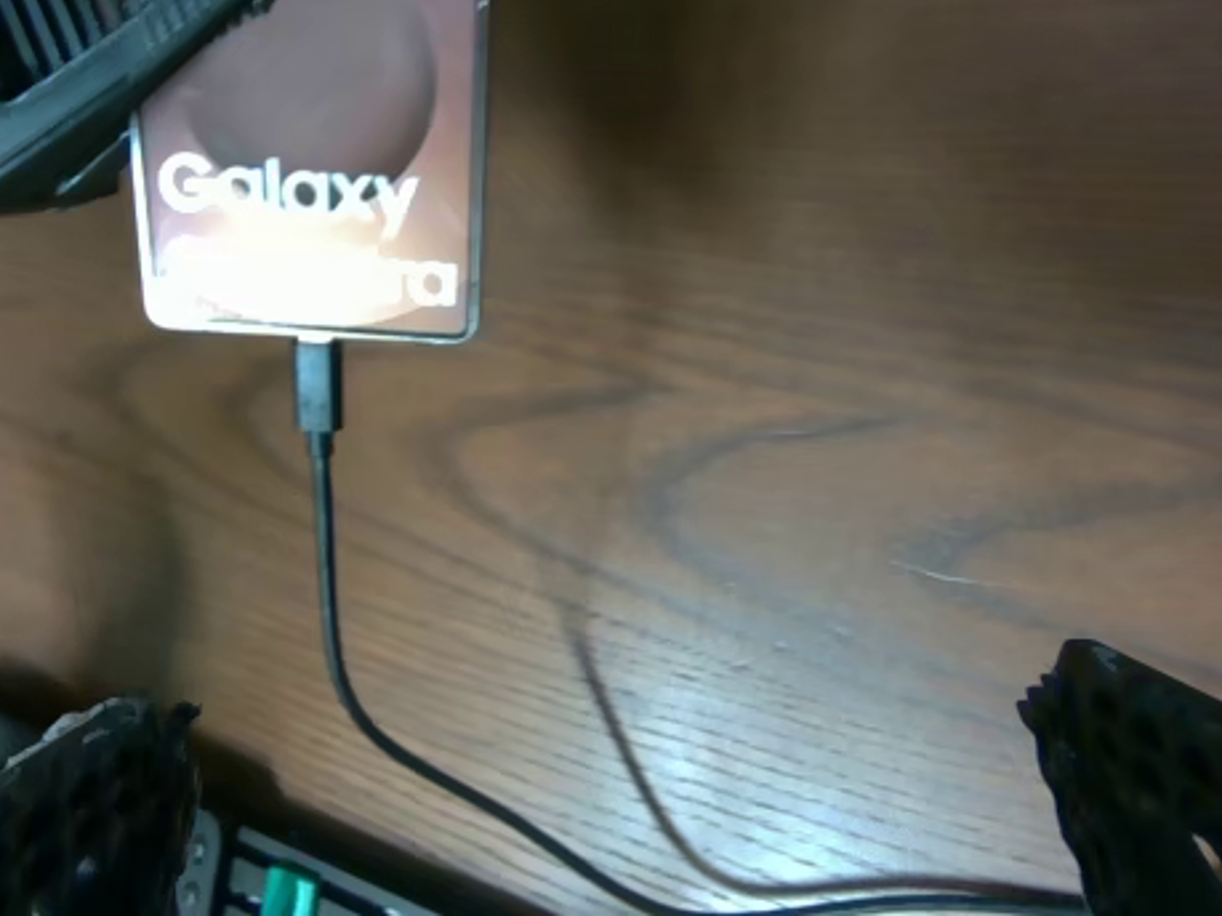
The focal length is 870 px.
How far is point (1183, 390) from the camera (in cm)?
25.6
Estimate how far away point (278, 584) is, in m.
0.385
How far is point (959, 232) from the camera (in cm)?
28.5
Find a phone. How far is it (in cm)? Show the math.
Position in the image: (310, 131)
Endpoints: (134, 143), (482, 150)
Span in pixels = sqrt((482 - 134)**2 + (150 - 143)**2) = 348 px
Real span ~ 7.8 cm
Depth = focal length * real span / span in pixels = 870 * 7.8 / 348 = 19.5 cm
